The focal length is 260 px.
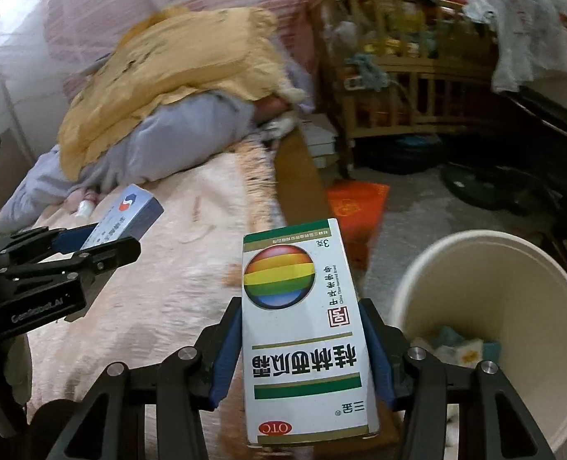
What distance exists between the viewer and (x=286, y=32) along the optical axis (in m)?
1.158

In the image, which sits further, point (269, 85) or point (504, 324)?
point (269, 85)

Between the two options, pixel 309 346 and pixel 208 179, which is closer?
pixel 309 346

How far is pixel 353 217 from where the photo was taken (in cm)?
78.6

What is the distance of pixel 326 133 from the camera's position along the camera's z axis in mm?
1076

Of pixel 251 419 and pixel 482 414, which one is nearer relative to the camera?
pixel 482 414

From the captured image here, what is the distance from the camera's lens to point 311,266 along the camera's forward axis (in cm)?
11.4

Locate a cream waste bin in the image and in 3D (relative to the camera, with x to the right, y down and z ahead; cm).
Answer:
[497,244], at (24.9, 1.4, 22.1)

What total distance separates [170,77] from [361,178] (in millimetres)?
907

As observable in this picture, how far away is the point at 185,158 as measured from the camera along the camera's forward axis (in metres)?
0.447

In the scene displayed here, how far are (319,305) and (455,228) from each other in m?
0.927

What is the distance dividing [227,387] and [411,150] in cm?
113.4

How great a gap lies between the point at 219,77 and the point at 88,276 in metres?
0.429

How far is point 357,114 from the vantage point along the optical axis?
0.922 meters

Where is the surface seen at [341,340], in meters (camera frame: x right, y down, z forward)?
(0.022, 0.043, 0.090)

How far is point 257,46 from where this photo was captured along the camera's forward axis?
0.424 metres

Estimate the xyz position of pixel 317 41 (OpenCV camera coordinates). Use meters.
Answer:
(0.164, -0.996, 1.062)

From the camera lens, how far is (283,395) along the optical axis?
0.080m

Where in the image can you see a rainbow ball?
(279, 277)
